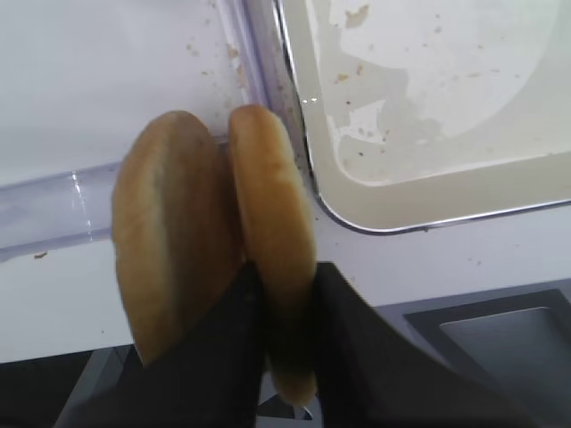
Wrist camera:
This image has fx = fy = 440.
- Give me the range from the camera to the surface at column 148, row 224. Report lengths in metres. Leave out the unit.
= 0.106
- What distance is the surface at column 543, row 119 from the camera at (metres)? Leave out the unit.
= 0.179
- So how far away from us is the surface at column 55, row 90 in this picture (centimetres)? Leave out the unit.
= 17.7
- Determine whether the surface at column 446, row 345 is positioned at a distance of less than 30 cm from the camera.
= nope
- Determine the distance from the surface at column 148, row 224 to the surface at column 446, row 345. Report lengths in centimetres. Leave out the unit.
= 37.5
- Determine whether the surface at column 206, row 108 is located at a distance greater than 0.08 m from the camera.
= yep
